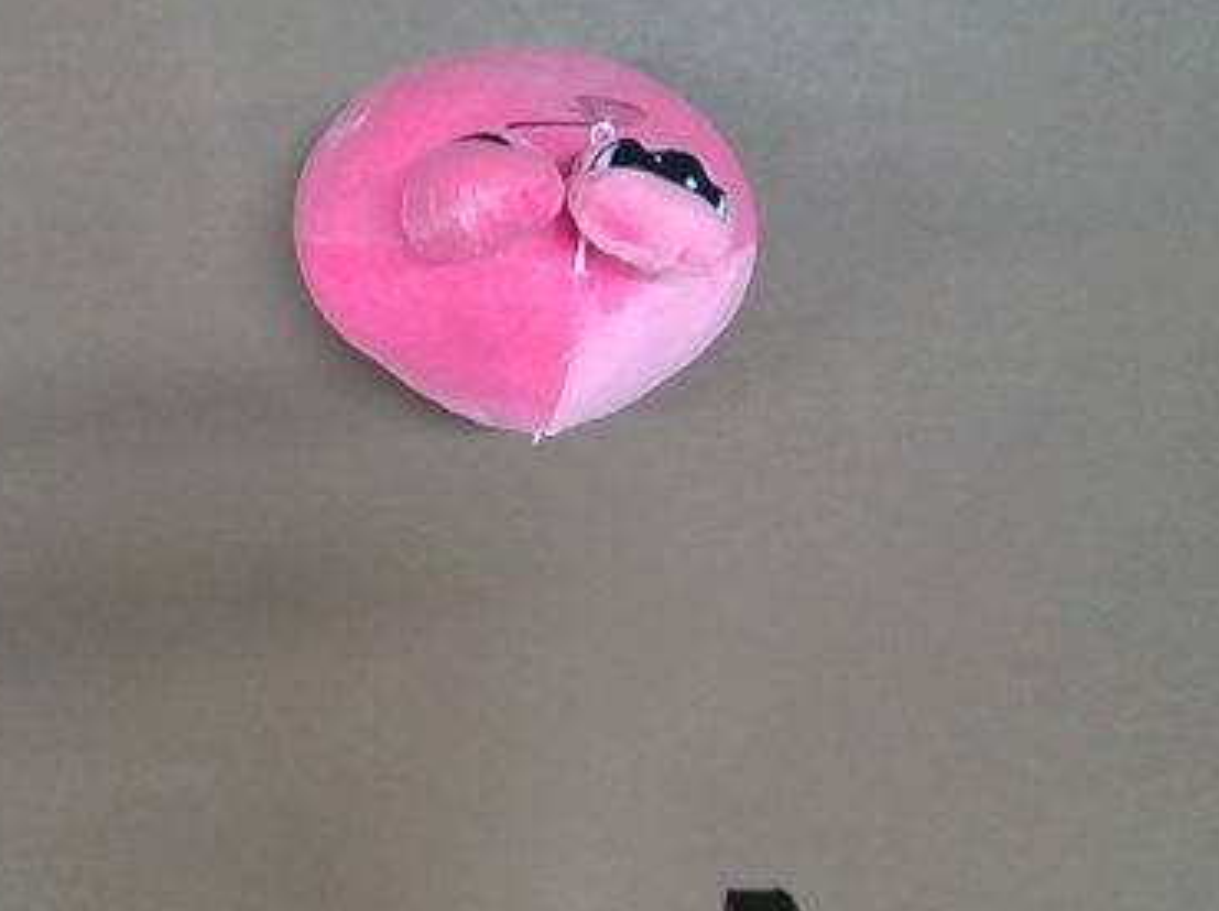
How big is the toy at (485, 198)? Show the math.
Physical span ≈ 17.0 cm
Edge pixels: (353, 99), (696, 356)
Span in the image = √((696 - 353)² + (356 - 99)²) = 429 px
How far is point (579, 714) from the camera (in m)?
0.651
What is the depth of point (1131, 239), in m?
0.591
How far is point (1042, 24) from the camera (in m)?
0.570
